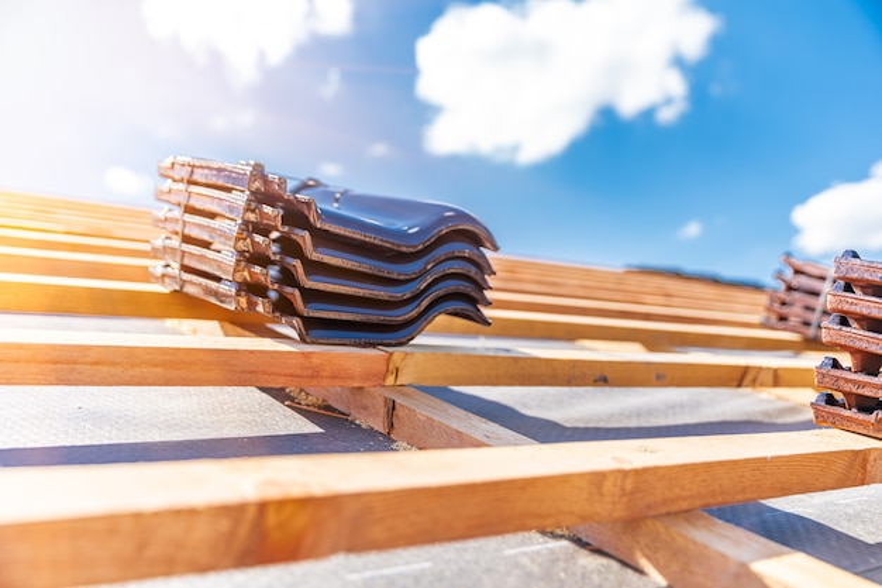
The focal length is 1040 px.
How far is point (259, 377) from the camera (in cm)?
98.2
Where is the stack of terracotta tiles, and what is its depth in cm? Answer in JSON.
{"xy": [319, 253], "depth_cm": 104.5}
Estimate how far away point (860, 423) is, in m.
0.977
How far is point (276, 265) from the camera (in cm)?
107.2
